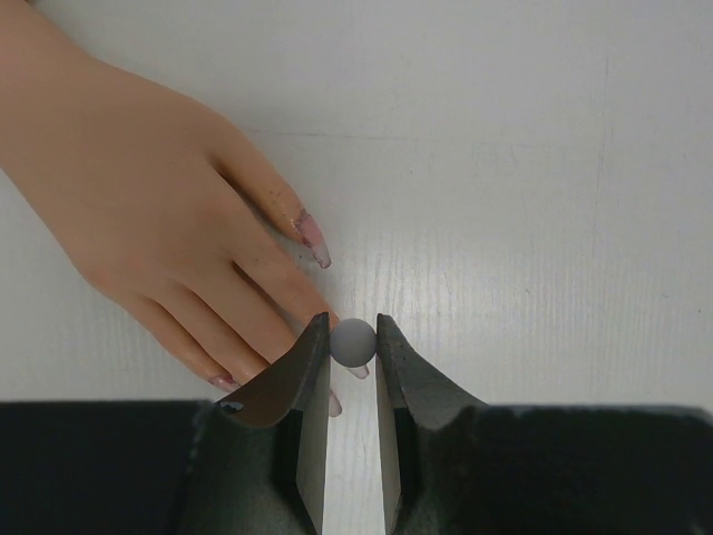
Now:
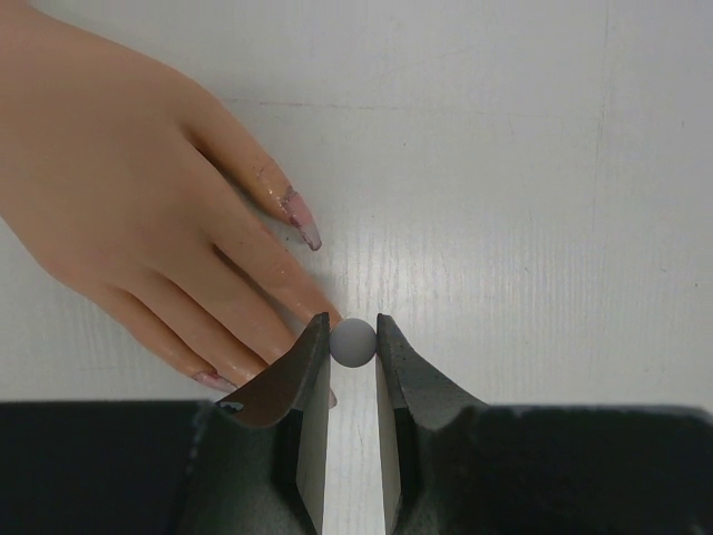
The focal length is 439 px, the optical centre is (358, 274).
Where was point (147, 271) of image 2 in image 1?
[173, 283]
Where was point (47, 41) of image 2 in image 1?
[98, 83]
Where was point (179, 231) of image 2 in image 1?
[202, 248]
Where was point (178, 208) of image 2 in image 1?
[202, 228]
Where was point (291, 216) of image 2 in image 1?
[303, 237]
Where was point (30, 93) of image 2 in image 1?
[81, 127]
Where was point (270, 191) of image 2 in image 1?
[285, 213]
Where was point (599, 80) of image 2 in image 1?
[600, 113]
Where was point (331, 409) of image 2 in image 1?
[335, 416]
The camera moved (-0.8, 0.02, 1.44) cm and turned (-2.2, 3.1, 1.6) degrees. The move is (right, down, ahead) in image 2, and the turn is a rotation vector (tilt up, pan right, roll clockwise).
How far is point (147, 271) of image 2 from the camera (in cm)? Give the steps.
In image 1: (173, 283)
Lens distortion: small
With the camera's turn undone = (173, 283) rotated by (2.2, -3.1, -1.6) degrees = (145, 272)
Parallax in x = 145 − 147 = -2 px, too small to triangulate
Depth by eye ≈ 15.5 cm
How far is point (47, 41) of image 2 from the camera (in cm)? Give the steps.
In image 1: (98, 83)
Lens distortion: small
With the camera's turn undone = (98, 83) rotated by (2.2, -3.1, -1.6) degrees = (54, 64)
Parallax in y = 64 − 41 = 23 px
Pixels from centre = 64 − 274 = -210 px
Depth = (focal length × move down − pixels from centre × move ahead) ÷ parallax = (439 × 0.02 − (-210) × 1.44) ÷ 23 = (8.78 − (-302.4)) ÷ 23 = 311.18 ÷ 23 = 13.5 cm
